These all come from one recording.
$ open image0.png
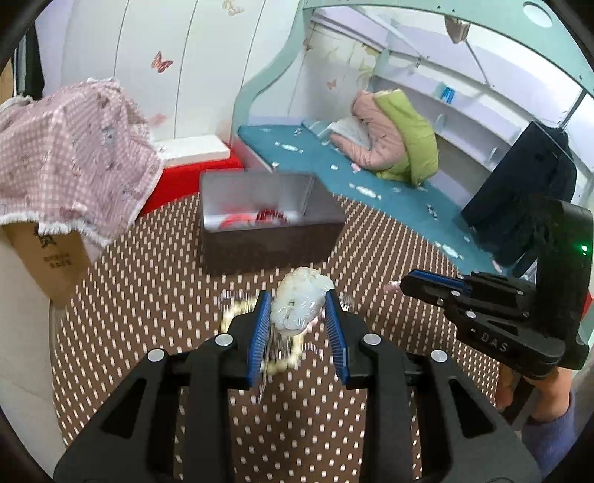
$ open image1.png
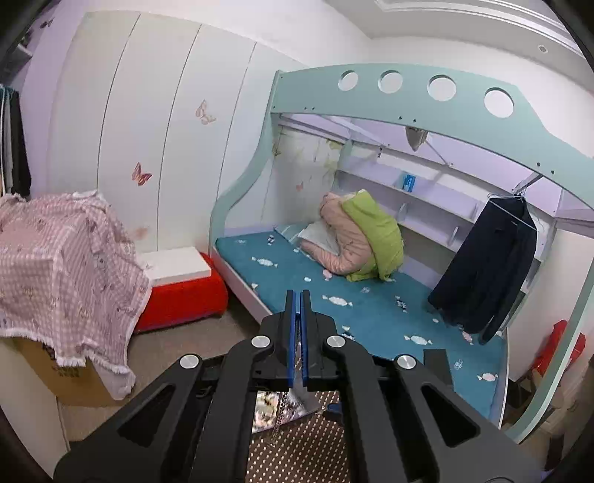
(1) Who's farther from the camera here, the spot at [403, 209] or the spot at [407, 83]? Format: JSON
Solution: {"value": "spot at [403, 209]"}
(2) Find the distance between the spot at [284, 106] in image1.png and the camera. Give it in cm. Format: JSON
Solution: {"value_cm": 124.7}
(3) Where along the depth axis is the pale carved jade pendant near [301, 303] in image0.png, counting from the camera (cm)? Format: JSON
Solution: {"value_cm": 12.1}
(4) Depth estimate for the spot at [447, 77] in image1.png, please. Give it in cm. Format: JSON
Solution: {"value_cm": 56.1}
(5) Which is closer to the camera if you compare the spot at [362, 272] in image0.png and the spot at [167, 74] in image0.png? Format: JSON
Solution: {"value": "spot at [362, 272] in image0.png"}
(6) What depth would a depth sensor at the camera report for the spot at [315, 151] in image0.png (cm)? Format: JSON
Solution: {"value_cm": 130.4}
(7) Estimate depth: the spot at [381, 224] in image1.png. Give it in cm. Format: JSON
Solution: {"value_cm": 145.5}
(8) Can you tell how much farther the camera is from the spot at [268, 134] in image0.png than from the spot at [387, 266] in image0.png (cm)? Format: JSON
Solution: {"value_cm": 103.5}
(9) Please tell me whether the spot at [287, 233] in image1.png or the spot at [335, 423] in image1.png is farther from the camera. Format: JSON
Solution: {"value": "spot at [287, 233] in image1.png"}
